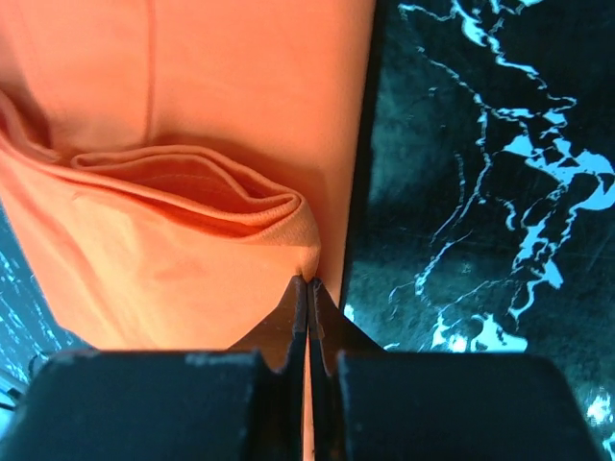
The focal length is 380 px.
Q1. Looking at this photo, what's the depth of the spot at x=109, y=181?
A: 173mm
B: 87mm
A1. A

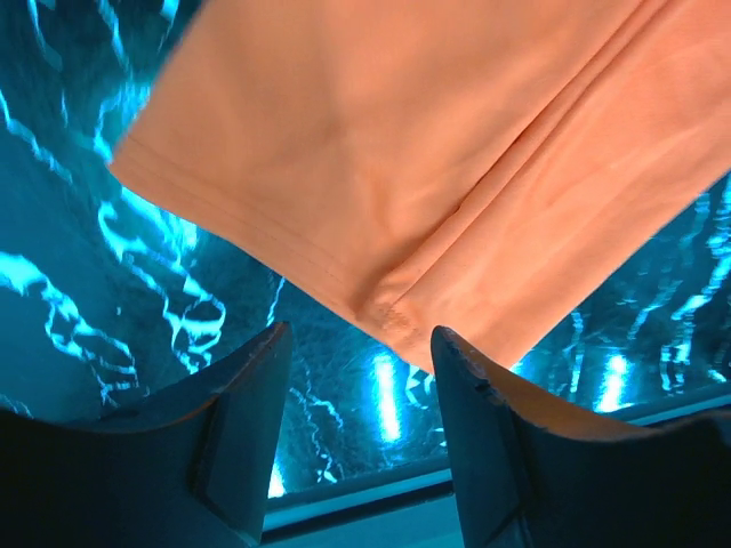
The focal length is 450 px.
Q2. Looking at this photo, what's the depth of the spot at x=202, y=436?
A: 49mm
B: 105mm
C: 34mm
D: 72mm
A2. D

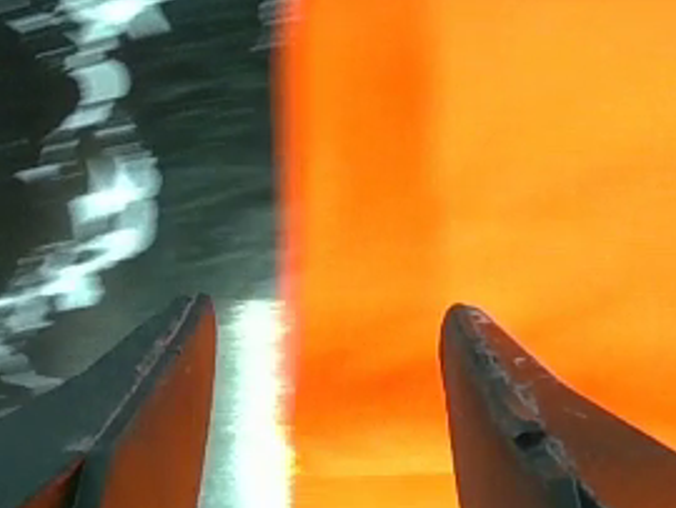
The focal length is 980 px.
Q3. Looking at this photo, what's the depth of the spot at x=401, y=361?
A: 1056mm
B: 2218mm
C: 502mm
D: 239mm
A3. D

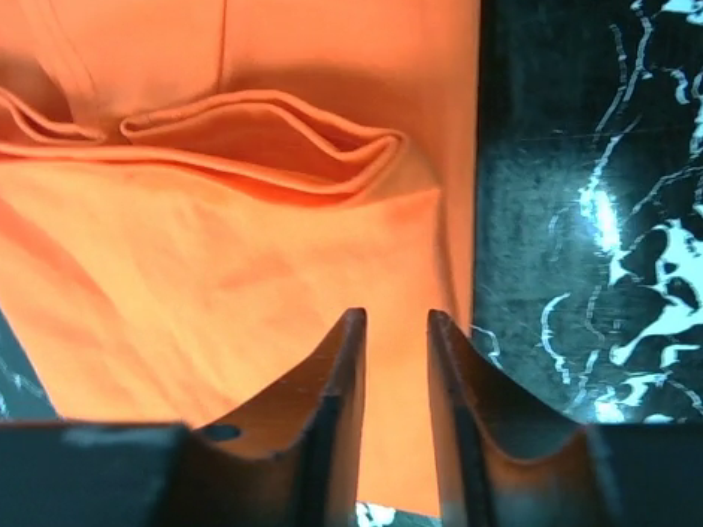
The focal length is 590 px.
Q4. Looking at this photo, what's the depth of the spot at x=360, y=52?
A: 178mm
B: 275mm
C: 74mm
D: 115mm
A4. A

